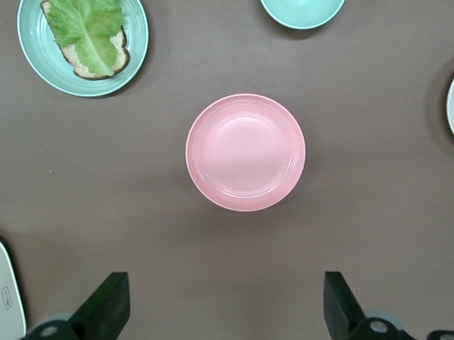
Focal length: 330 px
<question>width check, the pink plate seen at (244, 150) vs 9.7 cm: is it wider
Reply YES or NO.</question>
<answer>YES.</answer>
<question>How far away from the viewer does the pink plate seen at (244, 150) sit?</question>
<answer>About 56.5 cm.</answer>
